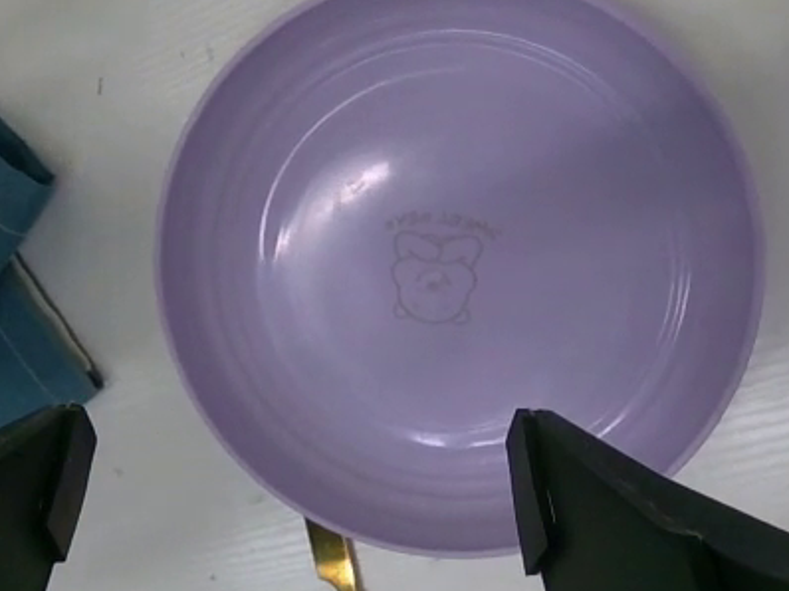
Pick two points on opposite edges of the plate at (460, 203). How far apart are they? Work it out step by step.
True size ≈ 19.9 cm
Opposite edges: (188, 387), (723, 119)
Size in the image = √((723 − 188)² + (387 − 119)²) = 598 px
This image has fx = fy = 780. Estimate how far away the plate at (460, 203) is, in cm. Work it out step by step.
Distance from the camera = focal length × true size / size in the image = 780 × 19.9 / 598 = 26.0 cm
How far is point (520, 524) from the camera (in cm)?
14.6
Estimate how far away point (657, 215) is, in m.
0.254
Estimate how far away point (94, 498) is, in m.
0.345
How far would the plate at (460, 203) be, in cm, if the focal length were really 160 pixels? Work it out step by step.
Distance from the camera = focal length × true size / size in the image = 160 × 19.9 / 598 = 5.3 cm
